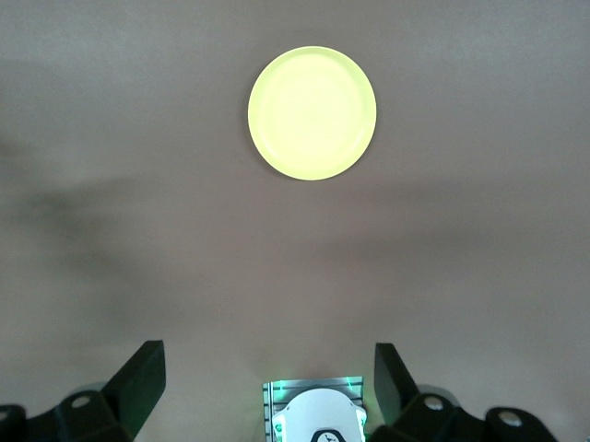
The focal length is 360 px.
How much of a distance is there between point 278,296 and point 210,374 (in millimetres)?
198

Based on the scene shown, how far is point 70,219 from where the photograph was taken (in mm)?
546

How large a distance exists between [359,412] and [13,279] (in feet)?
2.094

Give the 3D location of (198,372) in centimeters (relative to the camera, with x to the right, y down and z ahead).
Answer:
(-17.8, 27.1, 63.9)

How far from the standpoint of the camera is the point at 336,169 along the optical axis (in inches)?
21.36

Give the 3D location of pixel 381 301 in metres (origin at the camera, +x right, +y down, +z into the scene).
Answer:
(0.145, 0.137, 0.618)

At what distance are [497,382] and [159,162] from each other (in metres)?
0.733

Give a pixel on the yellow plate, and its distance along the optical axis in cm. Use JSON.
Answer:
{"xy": [312, 112], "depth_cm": 52.0}

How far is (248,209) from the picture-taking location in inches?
22.00

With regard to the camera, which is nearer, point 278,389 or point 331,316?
point 331,316

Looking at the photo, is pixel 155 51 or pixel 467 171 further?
pixel 467 171

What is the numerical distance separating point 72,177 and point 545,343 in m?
0.864

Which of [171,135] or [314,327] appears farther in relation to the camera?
[314,327]

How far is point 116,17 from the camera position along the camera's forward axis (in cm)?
46.9

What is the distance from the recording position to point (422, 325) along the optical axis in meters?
0.636

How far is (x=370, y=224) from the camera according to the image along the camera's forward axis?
577 millimetres

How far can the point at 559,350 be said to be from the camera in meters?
0.670

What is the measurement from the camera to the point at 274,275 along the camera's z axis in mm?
593
